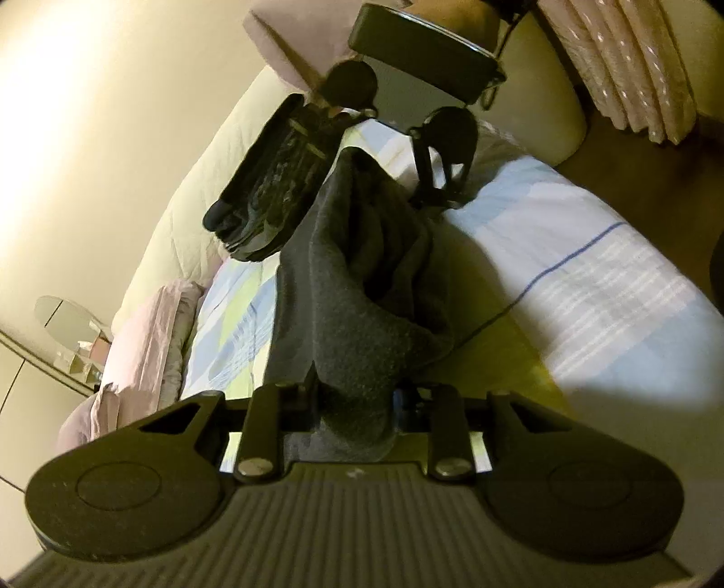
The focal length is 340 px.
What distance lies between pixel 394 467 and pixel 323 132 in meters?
0.536

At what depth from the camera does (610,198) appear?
63.9 centimetres

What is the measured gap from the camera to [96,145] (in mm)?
826

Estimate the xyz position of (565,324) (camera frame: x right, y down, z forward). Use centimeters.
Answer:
(10.1, 1.5, 13.9)

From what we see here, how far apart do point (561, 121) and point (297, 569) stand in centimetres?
106.6

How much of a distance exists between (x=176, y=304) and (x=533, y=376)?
0.980 metres

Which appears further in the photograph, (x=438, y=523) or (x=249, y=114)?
(x=249, y=114)

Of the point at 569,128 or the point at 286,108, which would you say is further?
the point at 569,128

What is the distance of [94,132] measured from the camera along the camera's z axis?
0.797 meters

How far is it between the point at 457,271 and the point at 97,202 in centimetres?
131.0

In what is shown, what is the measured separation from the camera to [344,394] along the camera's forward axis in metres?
0.122

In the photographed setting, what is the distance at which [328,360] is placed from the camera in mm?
125

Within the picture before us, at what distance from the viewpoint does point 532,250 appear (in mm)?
177

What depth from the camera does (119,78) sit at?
0.708m

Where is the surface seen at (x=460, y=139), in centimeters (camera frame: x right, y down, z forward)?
(7.4, -10.8, 21.1)

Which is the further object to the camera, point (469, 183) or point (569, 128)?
point (569, 128)

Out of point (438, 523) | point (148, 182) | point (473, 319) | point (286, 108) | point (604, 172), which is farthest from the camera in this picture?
point (148, 182)

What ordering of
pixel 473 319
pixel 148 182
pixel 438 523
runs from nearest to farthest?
pixel 438 523
pixel 473 319
pixel 148 182

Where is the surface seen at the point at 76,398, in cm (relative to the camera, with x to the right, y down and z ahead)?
(-174.8, 65.3, 148.6)

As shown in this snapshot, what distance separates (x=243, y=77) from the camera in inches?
30.40

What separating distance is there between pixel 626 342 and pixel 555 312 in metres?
0.042

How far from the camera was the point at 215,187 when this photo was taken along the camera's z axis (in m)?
0.775

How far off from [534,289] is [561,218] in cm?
4.9
